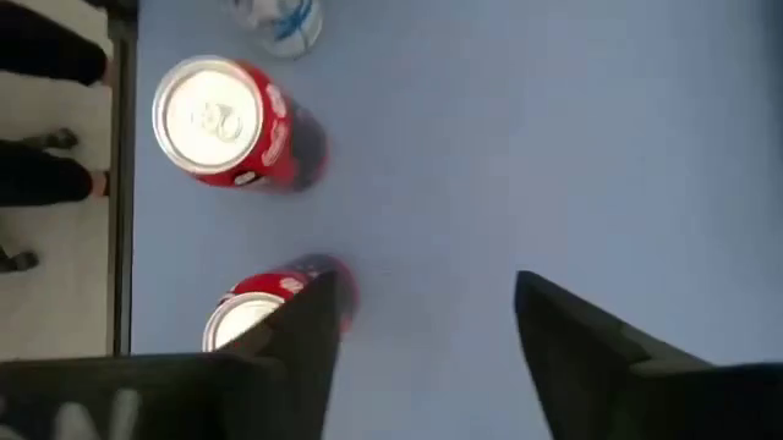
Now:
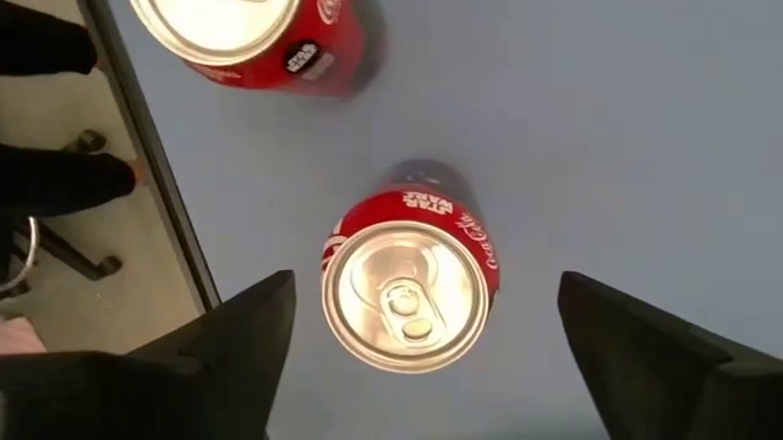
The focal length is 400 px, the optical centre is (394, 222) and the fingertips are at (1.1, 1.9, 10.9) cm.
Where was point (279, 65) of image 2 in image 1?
[230, 180]
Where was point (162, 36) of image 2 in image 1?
[167, 145]
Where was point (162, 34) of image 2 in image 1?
[167, 145]
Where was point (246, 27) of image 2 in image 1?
[217, 154]
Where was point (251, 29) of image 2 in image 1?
[220, 156]
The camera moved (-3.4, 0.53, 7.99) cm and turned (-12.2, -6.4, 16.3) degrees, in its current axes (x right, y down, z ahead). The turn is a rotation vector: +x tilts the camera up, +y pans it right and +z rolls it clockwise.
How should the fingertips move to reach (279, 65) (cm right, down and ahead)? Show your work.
In image 1: (230, 180)
Lens distortion: small
Corrected for the turn = (230, 180) rotated by (12.2, 6.4, -16.3) degrees = (258, 137)
Shift in y = 137 - 65 = 72 px
Pixels from centre = 137 - 222 = -85 px
Depth = (focal length × move down - pixels from centre × move ahead) / shift = (400 × 0.53 - (-85) × 7.99) / 72 = (212 - (-679.15)) / 72 = 891.15 / 72 = 12.4 cm
Right of the camera = (x - centre x) × depth / focal length = (279 - 394) × 12.4 / 400 = -3.6 cm
Down from the camera = (y - centre y) × depth / focal length = (65 - 222) × 12.4 / 400 = -4.9 cm
Offset = (right, down, depth) - fingertips = (-3.6, -4.9, 12.4) - (1.1, 1.9, 10.9) = (-4.7, -6.8, 1.5) cm
Is that point where the fingertips would close? no
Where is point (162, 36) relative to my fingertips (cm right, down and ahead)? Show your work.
In image 1: (167, 145)
Lens distortion: small
Corrected for the turn = (167, 145) rotated by (12.2, 6.4, -16.3) degrees = (190, 122)
Shift in y = 122 - 36 = 86 px
Pixels from centre = 122 - 222 = -100 px
Depth = (focal length × move down - pixels from centre × move ahead) / shift = (400 × 0.53 - (-100) × 7.99) / 86 = (212 - (-799)) / 86 = 1011 / 86 = 11.8 cm
Right of the camera = (x - centre x) × depth / focal length = (162 - 394) × 11.8 / 400 = -6.8 cm
Down from the camera = (y - centre y) × depth / focal length = (36 - 222) × 11.8 / 400 = -5.5 cm
Offset = (right, down, depth) - fingertips = (-6.8, -5.5, 11.8) - (1.1, 1.9, 10.9) = (-7.9, -7.4, 0.9) cm
Is that point where the fingertips would close? no
